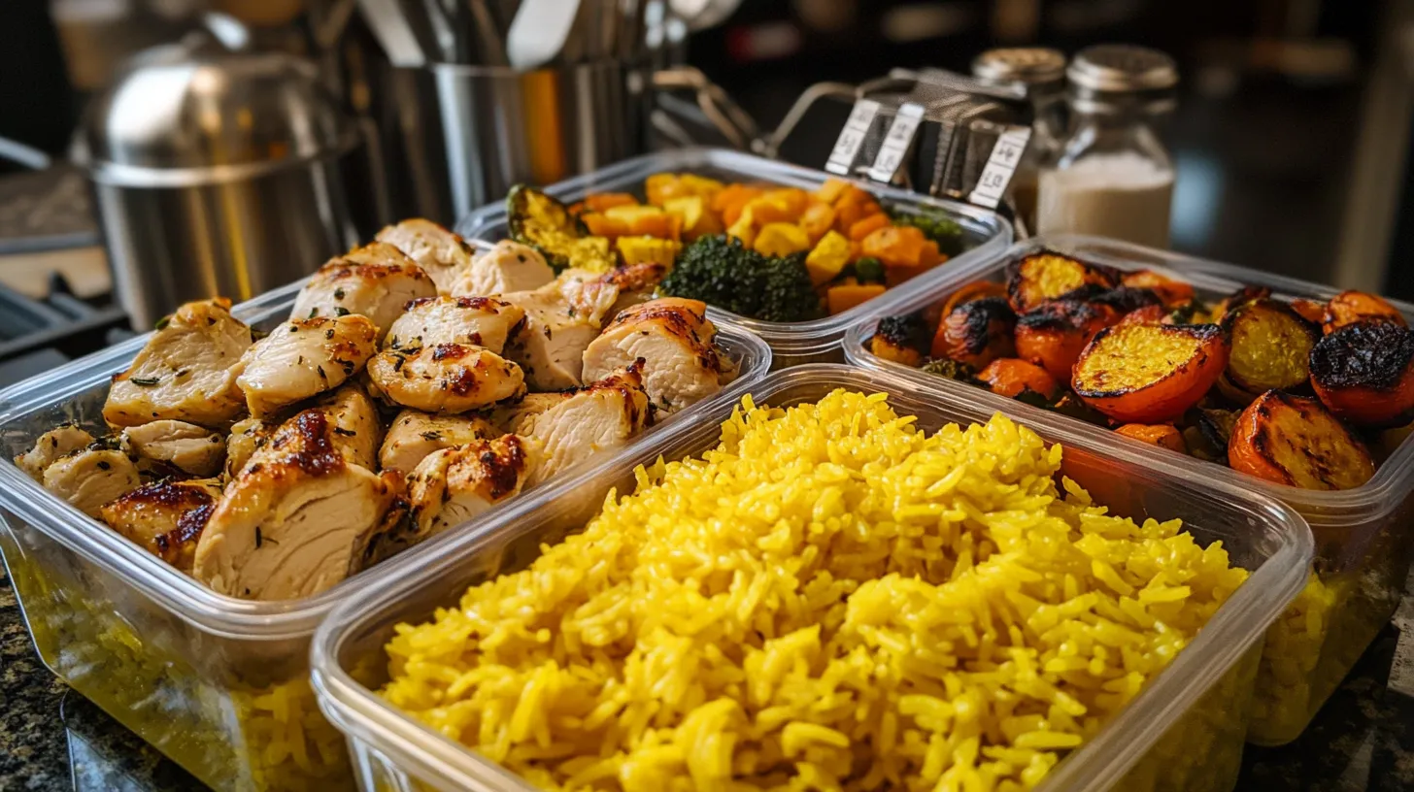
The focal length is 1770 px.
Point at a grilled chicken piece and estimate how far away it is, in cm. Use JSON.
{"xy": [293, 516], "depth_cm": 47.3}
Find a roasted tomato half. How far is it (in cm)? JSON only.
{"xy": [1150, 370], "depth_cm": 54.0}
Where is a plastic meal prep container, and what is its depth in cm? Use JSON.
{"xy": [784, 174], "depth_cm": 74.7}
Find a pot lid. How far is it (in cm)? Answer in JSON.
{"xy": [211, 112], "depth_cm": 77.5}
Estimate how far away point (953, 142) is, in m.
0.70
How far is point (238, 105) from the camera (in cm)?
78.1
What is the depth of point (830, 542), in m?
0.46
